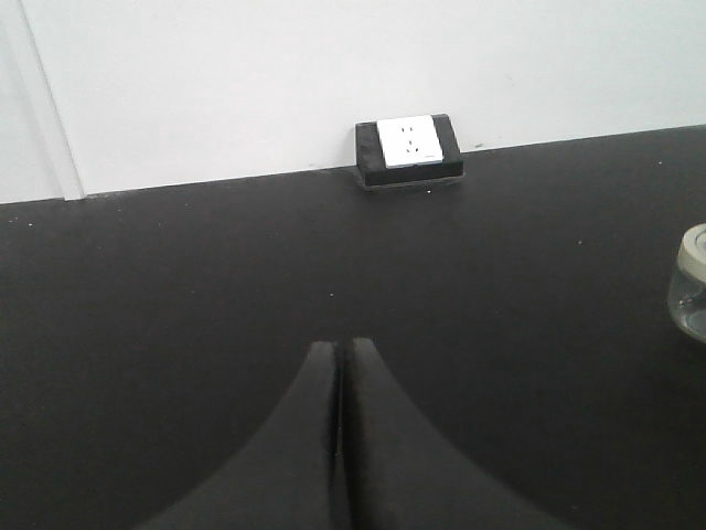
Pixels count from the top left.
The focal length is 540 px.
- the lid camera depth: 43.4 centimetres
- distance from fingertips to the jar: 42.3 centimetres
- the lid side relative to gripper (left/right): Right
